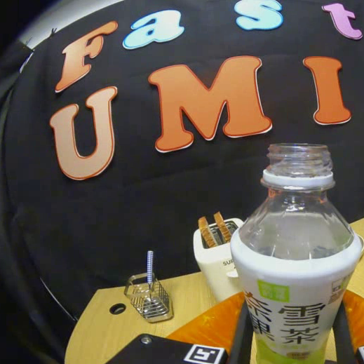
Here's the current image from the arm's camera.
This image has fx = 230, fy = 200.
How far is the white toaster at [213, 255] from pixel [174, 56]?
[A] 696mm
[B] 325mm
Answer: A
How far is the white toaster at [213, 255] from where the picture was taken?
[A] 161mm
[B] 332mm
[C] 78mm
Answer: B
distance camera the bottle at [294, 269]
[A] 19mm
[B] 133mm
[C] 36mm
[D] 69mm
Answer: D
What distance separates pixel [302, 303] from the camera?
[A] 72mm
[B] 37mm
Answer: A
Going by depth from the camera, is pixel [217, 323] the nearer one relative to pixel [174, 56]?
[A] No
[B] Yes
Answer: B
When you look at this photo, can you tell me which of the two, pixel [183, 278] or pixel [156, 109], is positioned farther away from the camera that took it?
[A] pixel [156, 109]
[B] pixel [183, 278]
Answer: A
